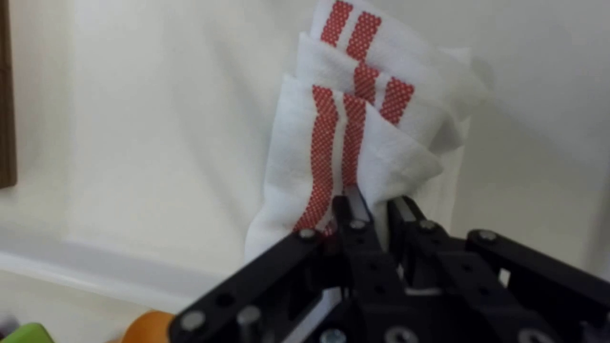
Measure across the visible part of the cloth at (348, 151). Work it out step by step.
Physical size ≈ 7.2 cm
Endpoints: (274, 117), (420, 185)
Size in pixels = √((420 − 274)² + (185 − 117)²) = 161 px
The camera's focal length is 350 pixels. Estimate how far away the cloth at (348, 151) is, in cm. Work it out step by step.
Distance from the camera = focal length × physical size ÷ size in pixels = 350 × 7.2 ÷ 161 = 15.7 cm
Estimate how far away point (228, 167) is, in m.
0.20
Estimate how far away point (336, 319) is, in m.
0.09
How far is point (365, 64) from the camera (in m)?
0.15
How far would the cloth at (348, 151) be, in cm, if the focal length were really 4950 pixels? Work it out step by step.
Distance from the camera = focal length × physical size ÷ size in pixels = 4950 × 7.2 ÷ 161 = 221.4 cm
